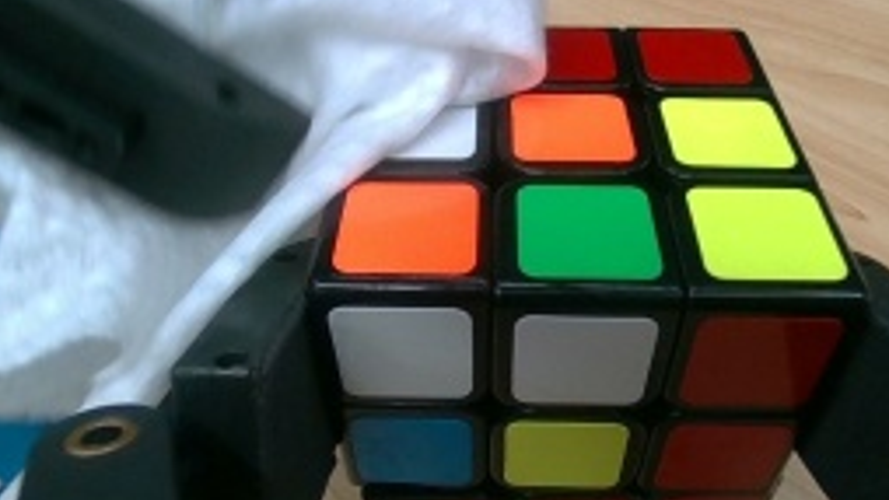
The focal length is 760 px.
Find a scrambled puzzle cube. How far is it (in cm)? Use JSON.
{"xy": [586, 284], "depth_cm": 7.0}
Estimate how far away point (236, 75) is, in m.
0.09
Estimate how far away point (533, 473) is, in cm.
8.8
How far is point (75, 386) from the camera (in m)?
0.10
